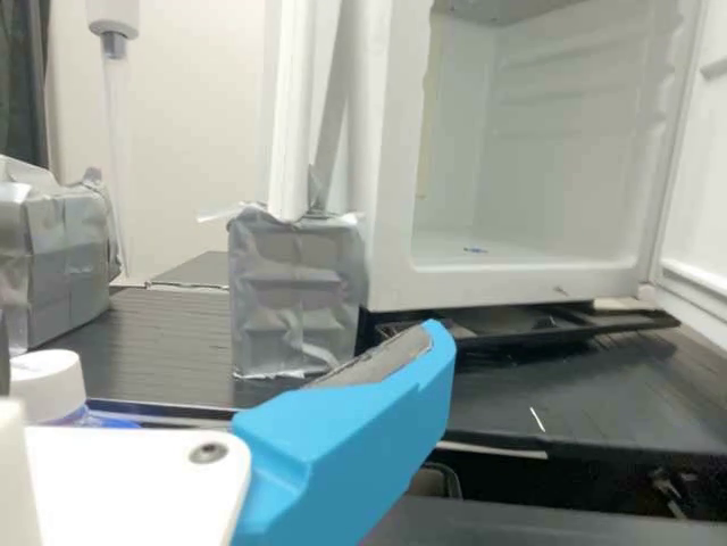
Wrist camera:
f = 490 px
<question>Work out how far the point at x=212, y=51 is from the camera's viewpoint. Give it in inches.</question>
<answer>40.9</answer>
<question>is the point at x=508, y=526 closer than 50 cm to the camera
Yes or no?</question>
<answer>yes</answer>
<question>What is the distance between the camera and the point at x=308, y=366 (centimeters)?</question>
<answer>36.4</answer>
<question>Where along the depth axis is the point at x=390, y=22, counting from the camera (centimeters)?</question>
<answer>34.5</answer>
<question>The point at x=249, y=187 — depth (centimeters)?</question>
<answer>110.5</answer>
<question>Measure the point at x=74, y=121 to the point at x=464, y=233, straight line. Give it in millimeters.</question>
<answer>953</answer>
